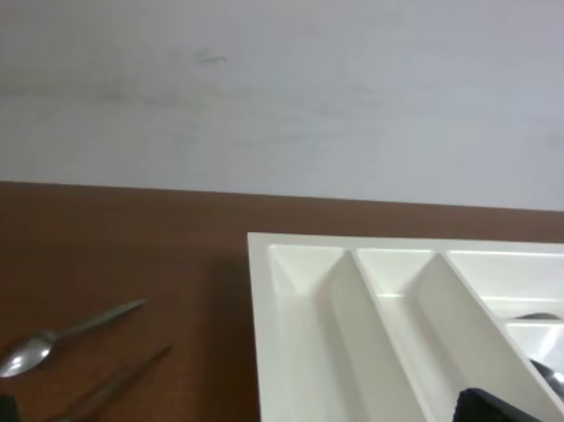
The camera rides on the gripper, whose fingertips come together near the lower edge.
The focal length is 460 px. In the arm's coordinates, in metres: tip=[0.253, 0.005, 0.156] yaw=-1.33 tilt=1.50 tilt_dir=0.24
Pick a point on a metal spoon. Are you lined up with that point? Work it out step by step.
Metal spoon: pixel (28, 352)
Where the gripper would land if lowered straight down: below the picture
Gap right in the picture ≈ -0.142 m
Gap up in the picture ≈ 0.181 m
Picture right, in the arm's axes = (cos(yaw), sin(yaw)) = (cos(-1.33), sin(-1.33)) = (0.238, -0.971)
Picture up, in the arm's axes = (-sin(yaw), cos(yaw)) = (0.971, 0.238)
Move = gap right × picture right + gap up × picture up = -0.142 × (0.238, -0.971) + 0.181 × (0.971, 0.238) = (0.142, 0.181) m
Goal = tip + move = (0.253, 0.005) + (0.142, 0.181) = (0.395, 0.186) m
Length of the move = √(0.142² + 0.181²) = 0.230 m
Lined up (within 0.02 m)? 0.230 ≥ 0.02, so no
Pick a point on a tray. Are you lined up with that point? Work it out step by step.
Tray: pixel (387, 328)
Where the gripper would land if lowered straight down: below the picture
Gap right in the picture ≈ 0.111 m
Gap up in the picture ≈ 0.187 m
Picture right, in the arm's axes = (cos(yaw), sin(yaw)) = (cos(-1.33), sin(-1.33)) = (0.238, -0.971)
Picture up, in the arm's axes = (-sin(yaw), cos(yaw)) = (0.971, 0.238)
Move = gap right × picture right + gap up × picture up = 0.111 × (0.238, -0.971) + 0.187 × (0.971, 0.238) = (0.208, -0.063) m
Goal = tip + move = (0.253, 0.005) + (0.208, -0.063) = (0.461, -0.058) m
Length of the move = √(0.208² + (-0.063)²) = 0.217 m
Lined up (within 0.02 m)? 0.217 ≥ 0.02, so no
